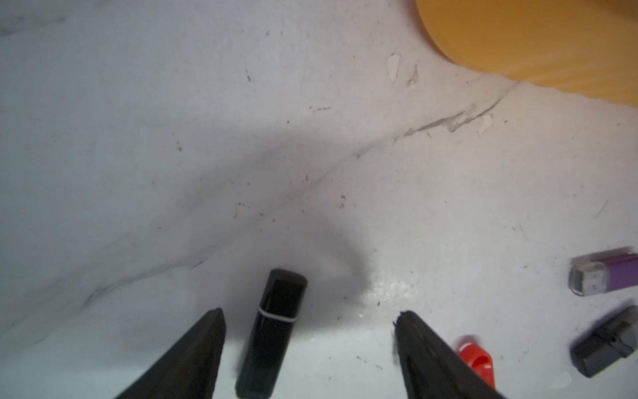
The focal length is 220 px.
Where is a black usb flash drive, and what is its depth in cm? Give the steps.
Position in the image: (272, 332)
Endpoints: (252, 330), (288, 342)
Apparent size = √((288 - 252)² + (342 - 330)²) = 38 px
True size ≈ 1.7 cm
Depth = focal length × true size / apparent size = 220 × 1.7 / 38 = 9.8 cm
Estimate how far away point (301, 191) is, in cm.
10.2
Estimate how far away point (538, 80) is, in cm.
10.4
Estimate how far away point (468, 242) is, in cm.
11.8
